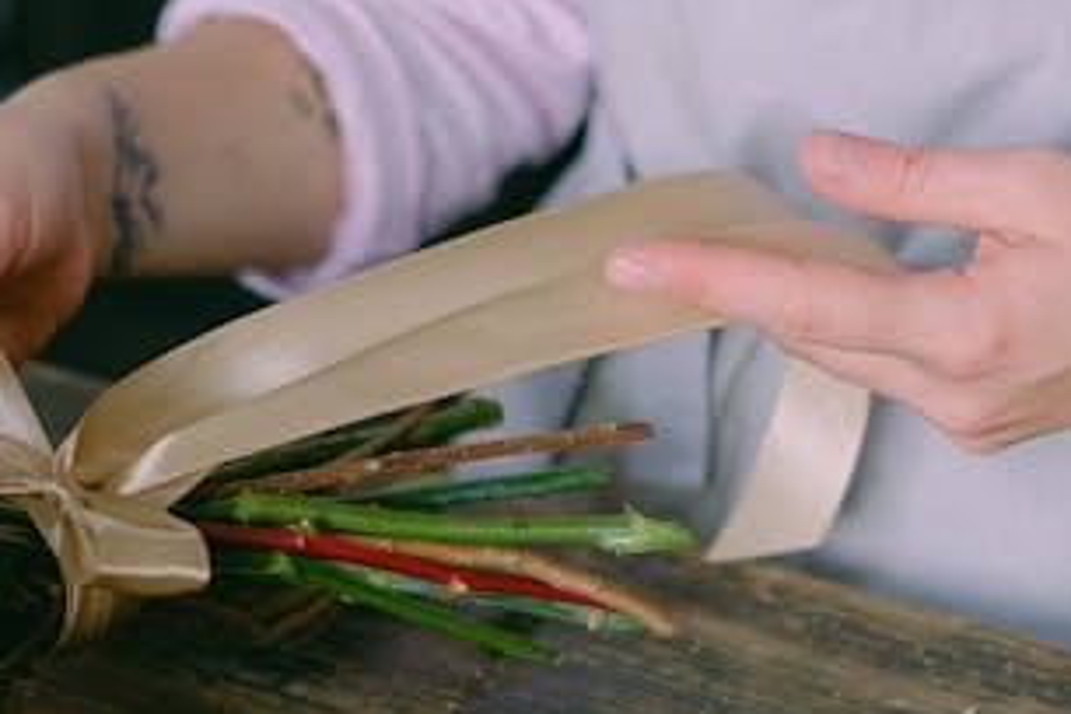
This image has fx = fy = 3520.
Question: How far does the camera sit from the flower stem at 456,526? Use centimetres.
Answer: around 89.7cm

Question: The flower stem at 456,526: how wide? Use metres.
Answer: around 0.006m

